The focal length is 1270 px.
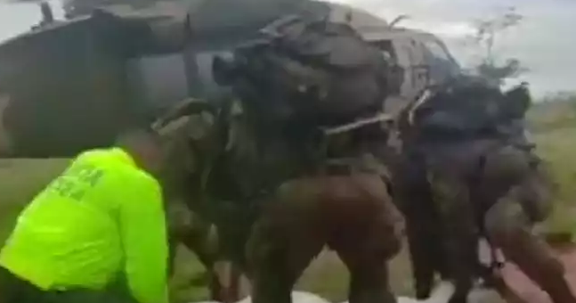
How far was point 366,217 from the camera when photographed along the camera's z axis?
2.78 m

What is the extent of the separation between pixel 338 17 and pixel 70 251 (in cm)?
79

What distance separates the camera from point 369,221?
2.79 m

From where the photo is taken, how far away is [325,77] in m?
2.67

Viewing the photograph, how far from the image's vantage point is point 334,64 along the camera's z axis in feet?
8.78

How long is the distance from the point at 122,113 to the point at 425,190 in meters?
0.75

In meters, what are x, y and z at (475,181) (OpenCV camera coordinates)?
(0.46, 0.07, 3.14)

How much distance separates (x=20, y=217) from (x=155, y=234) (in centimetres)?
31

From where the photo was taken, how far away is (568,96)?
9.63 feet

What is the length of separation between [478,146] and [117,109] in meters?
0.87

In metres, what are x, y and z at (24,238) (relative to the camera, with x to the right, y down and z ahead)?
(-0.59, 0.19, 2.81)

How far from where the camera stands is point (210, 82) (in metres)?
2.84

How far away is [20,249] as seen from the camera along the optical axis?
2.81 meters

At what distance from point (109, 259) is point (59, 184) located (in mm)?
201

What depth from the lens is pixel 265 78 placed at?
2.73 meters

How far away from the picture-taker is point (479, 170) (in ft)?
10.3

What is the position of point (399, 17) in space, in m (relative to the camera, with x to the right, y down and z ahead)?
(0.25, -0.30, 2.88)

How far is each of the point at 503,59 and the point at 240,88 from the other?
626 millimetres
